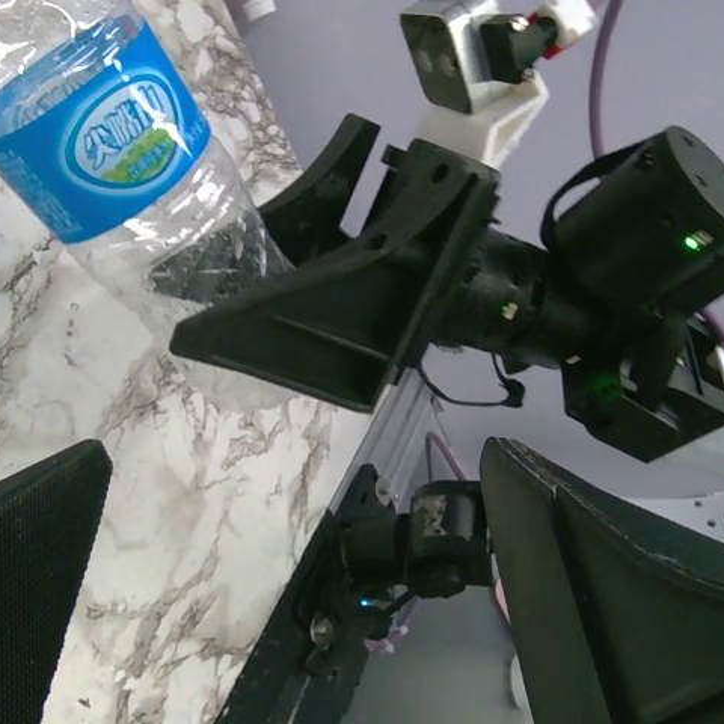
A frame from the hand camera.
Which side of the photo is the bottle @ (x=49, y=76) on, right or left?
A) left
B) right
A
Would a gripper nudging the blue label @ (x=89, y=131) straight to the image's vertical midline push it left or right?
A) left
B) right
B
